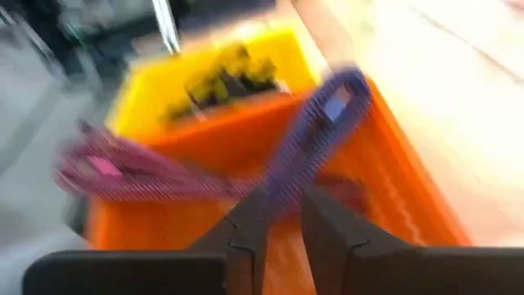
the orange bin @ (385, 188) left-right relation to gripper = right
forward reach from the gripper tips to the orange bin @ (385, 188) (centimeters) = 3.0
